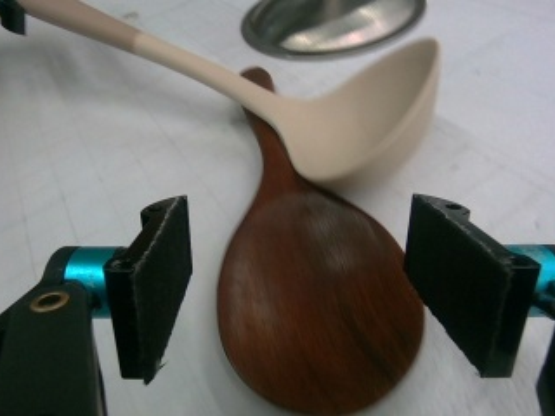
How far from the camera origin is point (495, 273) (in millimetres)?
70

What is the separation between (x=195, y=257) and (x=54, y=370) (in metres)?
0.124

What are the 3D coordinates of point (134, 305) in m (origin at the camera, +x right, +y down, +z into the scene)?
(-0.025, 0.017, 0.066)

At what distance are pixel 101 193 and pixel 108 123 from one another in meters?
0.070

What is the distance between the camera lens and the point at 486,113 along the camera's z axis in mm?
207

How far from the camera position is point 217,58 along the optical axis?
0.294 metres

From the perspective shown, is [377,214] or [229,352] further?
[377,214]

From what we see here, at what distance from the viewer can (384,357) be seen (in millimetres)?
120

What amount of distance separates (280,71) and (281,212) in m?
0.142

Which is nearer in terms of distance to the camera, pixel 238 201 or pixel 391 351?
pixel 391 351

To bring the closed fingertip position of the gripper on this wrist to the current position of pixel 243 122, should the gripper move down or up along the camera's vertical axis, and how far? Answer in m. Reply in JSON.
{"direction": "up", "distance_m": 0.060}

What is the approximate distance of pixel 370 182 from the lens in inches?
6.69

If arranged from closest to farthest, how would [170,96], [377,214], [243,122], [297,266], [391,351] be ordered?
1. [391,351]
2. [297,266]
3. [377,214]
4. [243,122]
5. [170,96]

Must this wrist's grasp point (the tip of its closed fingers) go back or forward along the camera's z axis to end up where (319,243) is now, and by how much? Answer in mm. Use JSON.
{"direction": "forward", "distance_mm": 38}

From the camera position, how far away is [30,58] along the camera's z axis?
353 millimetres

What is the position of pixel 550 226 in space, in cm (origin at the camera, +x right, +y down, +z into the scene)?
(11.1, 0.7, 15.7)

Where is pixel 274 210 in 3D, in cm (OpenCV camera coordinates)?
(-0.1, 0.1, 16.5)

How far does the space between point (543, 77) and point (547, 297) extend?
0.200m

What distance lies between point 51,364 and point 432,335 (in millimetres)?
124

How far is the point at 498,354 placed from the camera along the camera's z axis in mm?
73

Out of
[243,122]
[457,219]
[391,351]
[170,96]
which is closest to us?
[457,219]

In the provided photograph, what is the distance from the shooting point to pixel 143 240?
0.253ft

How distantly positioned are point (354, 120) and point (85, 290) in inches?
6.46

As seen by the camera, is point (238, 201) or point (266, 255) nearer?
point (266, 255)

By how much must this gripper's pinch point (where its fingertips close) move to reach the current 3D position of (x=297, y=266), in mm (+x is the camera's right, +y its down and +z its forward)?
(4, 16, 33)

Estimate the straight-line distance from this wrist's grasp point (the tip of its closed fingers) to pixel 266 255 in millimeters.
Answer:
41

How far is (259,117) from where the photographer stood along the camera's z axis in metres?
0.213
